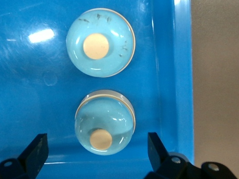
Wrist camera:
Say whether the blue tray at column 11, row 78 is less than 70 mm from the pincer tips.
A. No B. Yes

A

